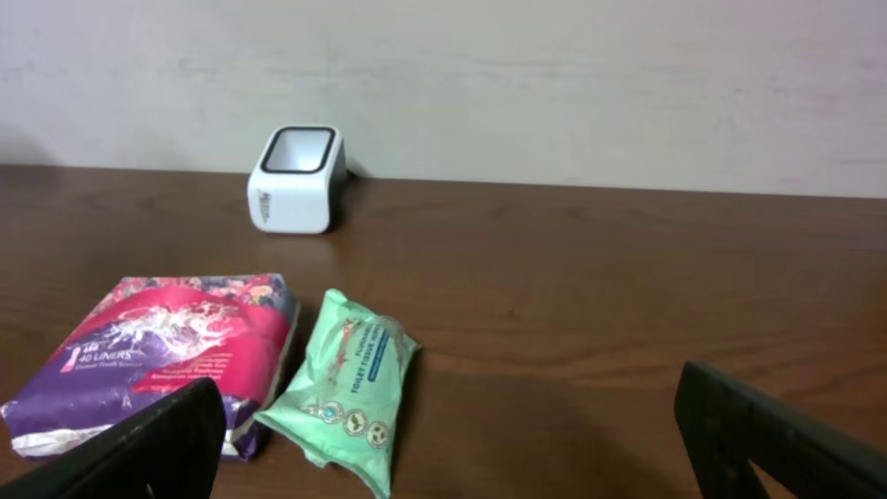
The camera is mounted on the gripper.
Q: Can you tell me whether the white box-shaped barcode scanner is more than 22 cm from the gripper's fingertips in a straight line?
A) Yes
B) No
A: A
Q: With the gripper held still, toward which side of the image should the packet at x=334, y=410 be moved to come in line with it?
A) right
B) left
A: A
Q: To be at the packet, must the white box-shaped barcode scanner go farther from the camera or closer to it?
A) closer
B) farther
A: A
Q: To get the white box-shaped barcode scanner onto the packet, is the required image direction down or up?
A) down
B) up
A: A
